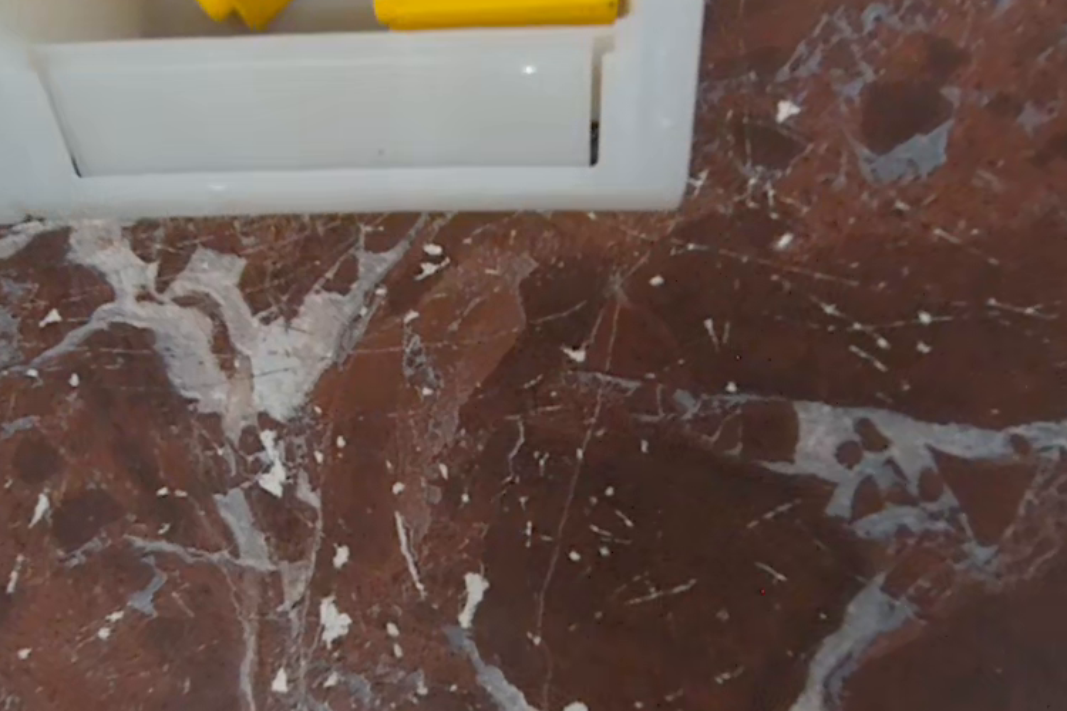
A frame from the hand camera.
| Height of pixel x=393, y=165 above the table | 35 mm. |
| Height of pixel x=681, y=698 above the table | 0 mm. |
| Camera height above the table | 190 mm. |
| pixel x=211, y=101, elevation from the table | 42 mm. |
